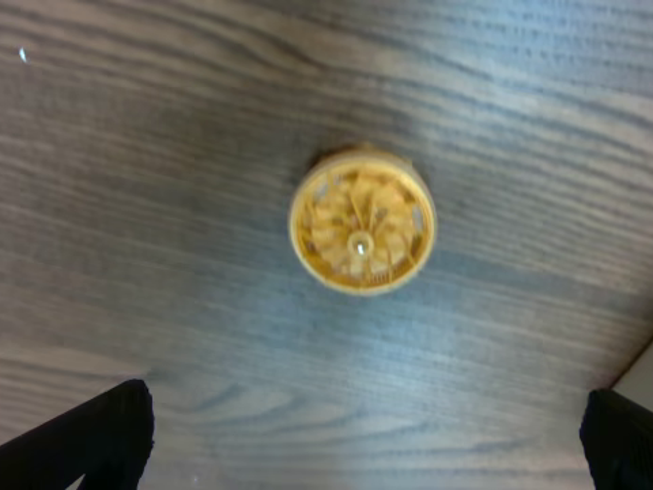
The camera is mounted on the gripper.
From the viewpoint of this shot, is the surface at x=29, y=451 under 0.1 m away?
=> yes
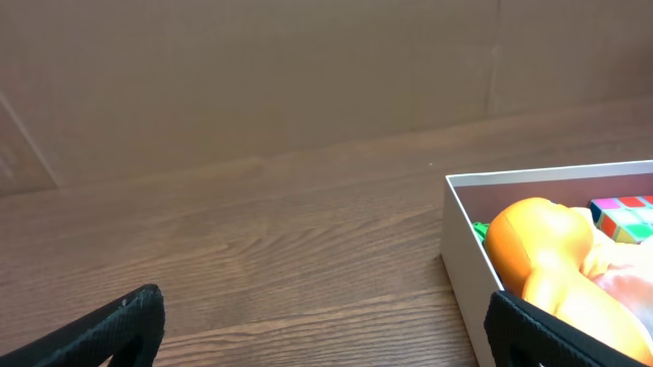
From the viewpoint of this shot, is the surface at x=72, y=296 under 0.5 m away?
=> yes
